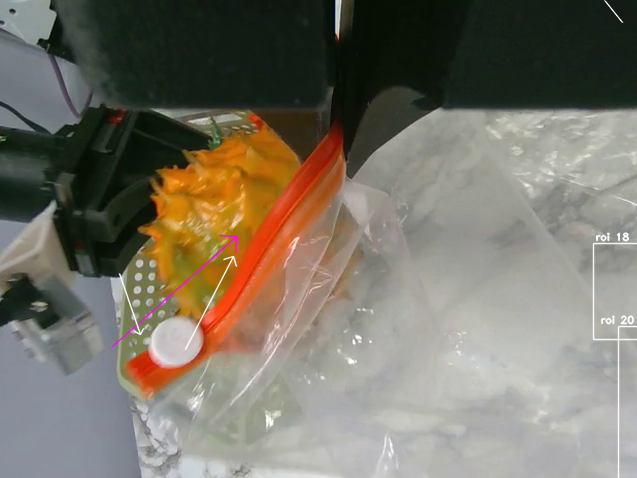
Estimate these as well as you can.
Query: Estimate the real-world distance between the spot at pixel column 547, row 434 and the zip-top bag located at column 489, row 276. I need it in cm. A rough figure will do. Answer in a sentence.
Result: That's roughly 10 cm.
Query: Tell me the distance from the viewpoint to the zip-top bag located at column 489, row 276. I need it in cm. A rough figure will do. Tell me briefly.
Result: 29 cm, roughly.
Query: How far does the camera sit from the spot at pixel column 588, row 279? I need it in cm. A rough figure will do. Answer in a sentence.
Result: The camera is 25 cm from the spot at pixel column 588, row 279.
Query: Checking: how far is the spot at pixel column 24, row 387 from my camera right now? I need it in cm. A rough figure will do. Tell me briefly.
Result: 54 cm.
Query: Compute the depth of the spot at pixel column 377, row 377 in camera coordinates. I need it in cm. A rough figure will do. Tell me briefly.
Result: Approximately 34 cm.
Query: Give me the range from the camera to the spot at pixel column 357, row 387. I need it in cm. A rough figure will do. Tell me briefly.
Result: 35 cm, roughly.
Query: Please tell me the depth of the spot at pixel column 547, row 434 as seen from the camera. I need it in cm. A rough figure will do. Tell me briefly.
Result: About 26 cm from the camera.
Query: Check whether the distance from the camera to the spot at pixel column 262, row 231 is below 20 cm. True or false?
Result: True.
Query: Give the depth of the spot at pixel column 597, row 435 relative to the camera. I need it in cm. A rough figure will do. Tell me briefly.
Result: Estimated at 24 cm.
